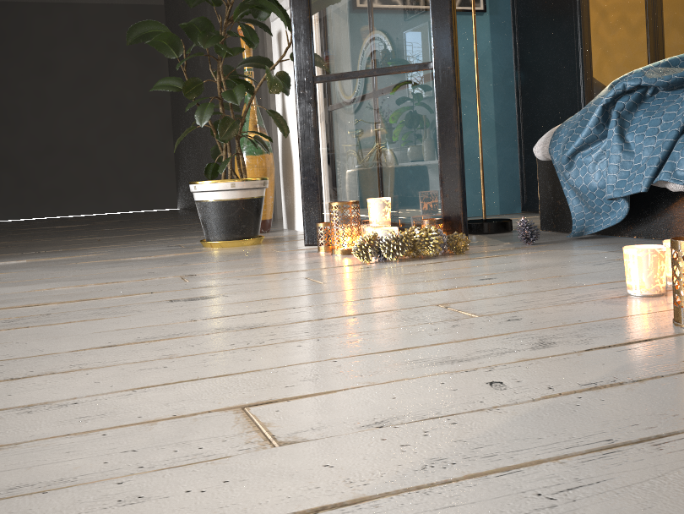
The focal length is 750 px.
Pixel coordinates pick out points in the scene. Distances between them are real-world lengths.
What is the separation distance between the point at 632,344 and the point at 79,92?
8998 millimetres

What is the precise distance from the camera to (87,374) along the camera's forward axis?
113cm

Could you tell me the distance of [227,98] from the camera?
3060 mm

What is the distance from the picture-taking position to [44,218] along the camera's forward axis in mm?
8811

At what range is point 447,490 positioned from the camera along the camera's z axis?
660 mm

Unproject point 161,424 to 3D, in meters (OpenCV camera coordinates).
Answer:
(-0.21, 0.19, 0.88)

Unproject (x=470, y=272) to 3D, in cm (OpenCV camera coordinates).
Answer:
(34, 4, 201)

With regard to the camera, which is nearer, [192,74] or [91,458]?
[91,458]

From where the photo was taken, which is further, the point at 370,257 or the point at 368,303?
the point at 370,257

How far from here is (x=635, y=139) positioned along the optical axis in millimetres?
2414

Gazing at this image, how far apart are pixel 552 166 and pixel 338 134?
875 millimetres

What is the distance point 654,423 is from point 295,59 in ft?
7.65

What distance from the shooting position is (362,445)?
773mm

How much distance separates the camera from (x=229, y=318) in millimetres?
1542

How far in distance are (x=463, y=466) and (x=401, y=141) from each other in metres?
2.14

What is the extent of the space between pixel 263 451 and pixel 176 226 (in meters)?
4.68

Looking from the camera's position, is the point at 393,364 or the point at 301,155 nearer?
the point at 393,364

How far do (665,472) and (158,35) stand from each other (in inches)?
113

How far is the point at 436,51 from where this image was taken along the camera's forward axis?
266 cm

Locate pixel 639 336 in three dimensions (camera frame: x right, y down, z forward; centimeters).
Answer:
(46, 12, 118)

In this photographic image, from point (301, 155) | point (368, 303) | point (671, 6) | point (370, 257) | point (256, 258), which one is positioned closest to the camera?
point (368, 303)

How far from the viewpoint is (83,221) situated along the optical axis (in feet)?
24.2

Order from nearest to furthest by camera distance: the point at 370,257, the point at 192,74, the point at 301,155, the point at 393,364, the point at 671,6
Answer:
1. the point at 393,364
2. the point at 370,257
3. the point at 301,155
4. the point at 671,6
5. the point at 192,74
